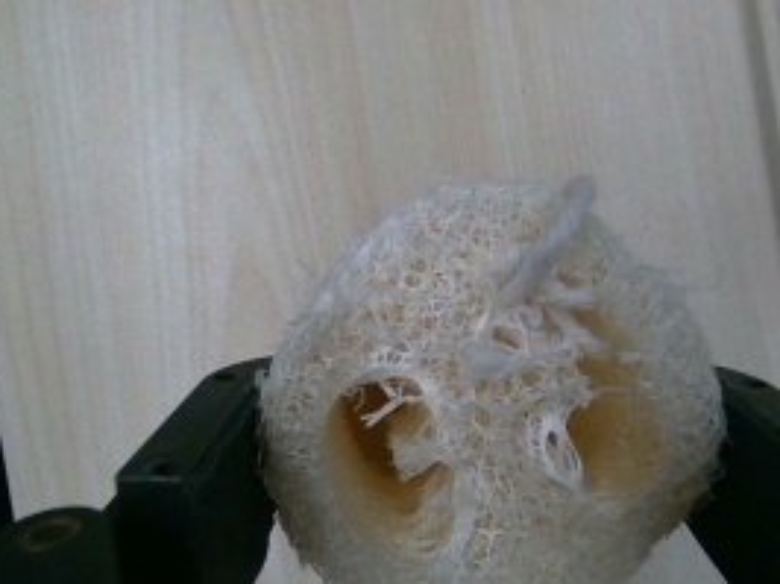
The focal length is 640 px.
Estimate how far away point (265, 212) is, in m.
0.165
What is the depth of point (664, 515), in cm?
7.3
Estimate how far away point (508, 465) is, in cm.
7.1
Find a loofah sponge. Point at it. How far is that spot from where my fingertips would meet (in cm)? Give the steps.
Where the fingertips would meet: pixel (465, 389), depth ≈ 11.2 cm
Loofah sponge: pixel (491, 412), depth ≈ 7.0 cm
Forward = object depth - fingertip depth = 7.0 - 11.2 = -4.2 cm
Right of the fingertips ≈ -0.1 cm
Down from the fingertips ≈ 0.0 cm
Distance = √(forward² + right² + down²) = √((-4.2)² + (-0.1)² + 0.0²) = 4.2 cm
